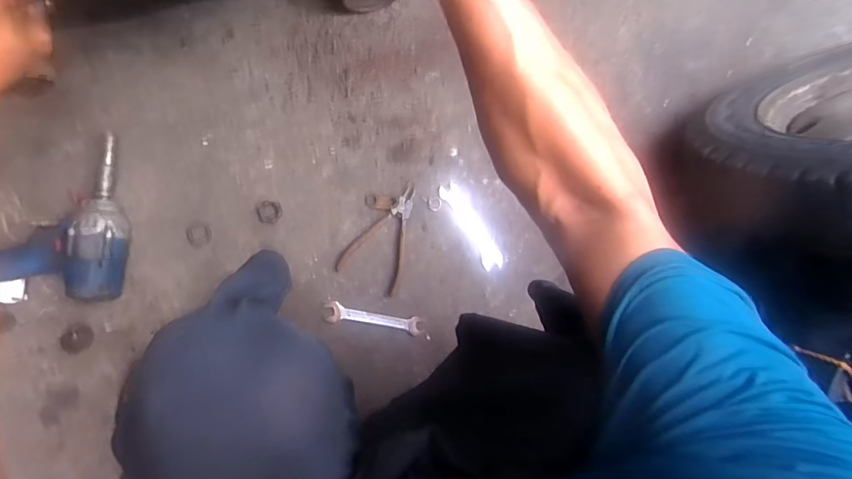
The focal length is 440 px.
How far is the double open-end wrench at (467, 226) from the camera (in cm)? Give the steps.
Edges: (448, 185), (500, 268)
Real span across the line of sight ≈ 14.7 cm
Span in the image = √((500 - 448)² + (268 - 185)²) = 98 px
Distance from the camera = focal length × real span / span in the image = 440 × 14.7 / 98 = 66.0 cm
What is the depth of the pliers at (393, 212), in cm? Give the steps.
Edges: (411, 182), (337, 272)
Real span across the line of sight ≈ 16.8 cm
Span in the image = √((411 - 337)² + (272 - 182)²) = 117 px
Distance from the camera = focal length × real span / span in the image = 440 × 16.8 / 117 = 63.2 cm
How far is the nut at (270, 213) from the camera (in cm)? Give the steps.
Edges: (256, 212), (282, 212)
Real span across the line of sight ≈ 3.6 cm
Span in the image = 282 - 256 = 26 px
Distance from the camera = focal length × real span / span in the image = 440 × 3.6 / 26 = 60.9 cm
